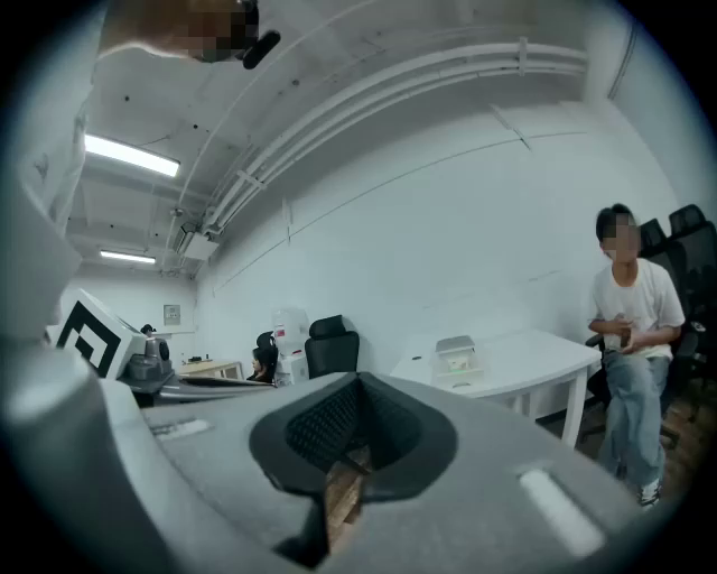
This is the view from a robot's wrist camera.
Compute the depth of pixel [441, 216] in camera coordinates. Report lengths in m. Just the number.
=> 1.076
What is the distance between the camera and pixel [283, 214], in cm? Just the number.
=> 188.1
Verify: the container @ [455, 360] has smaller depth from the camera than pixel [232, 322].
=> Yes
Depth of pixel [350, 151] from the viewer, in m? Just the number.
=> 1.511
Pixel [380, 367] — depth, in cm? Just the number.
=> 122.6
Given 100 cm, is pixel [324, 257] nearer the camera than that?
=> No
